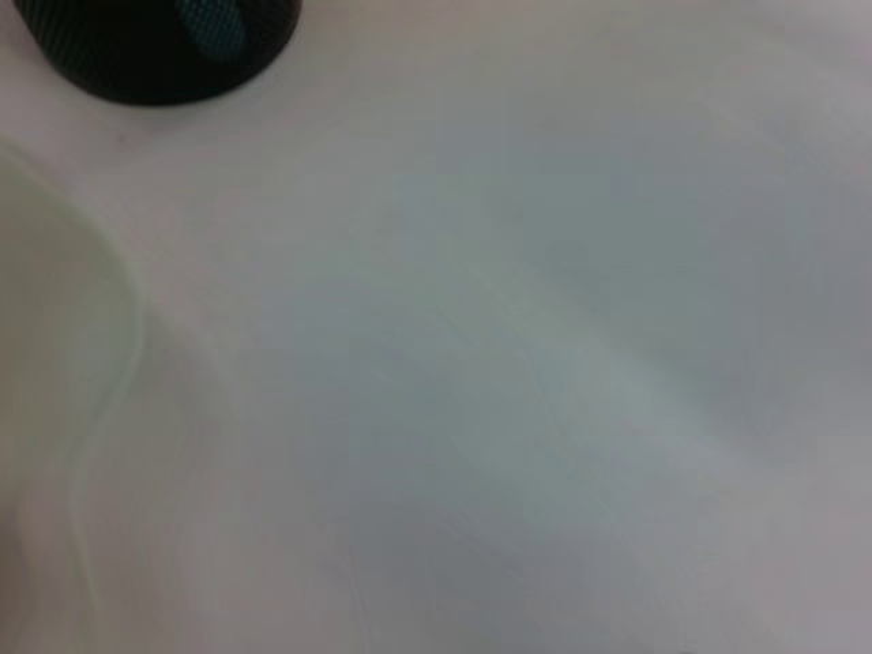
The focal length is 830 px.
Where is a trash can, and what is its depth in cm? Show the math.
Location: (131, 51)
Edges: (44, 52), (279, 52)
Size in the image = 279 - 44 = 235 px
Physical size: about 6.3 cm
Distance = focal length * physical size / size in the image = 830 * 6.3 / 235 = 22.3 cm
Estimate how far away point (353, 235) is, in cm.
23.0
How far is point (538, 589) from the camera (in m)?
0.20
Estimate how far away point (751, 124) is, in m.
0.25
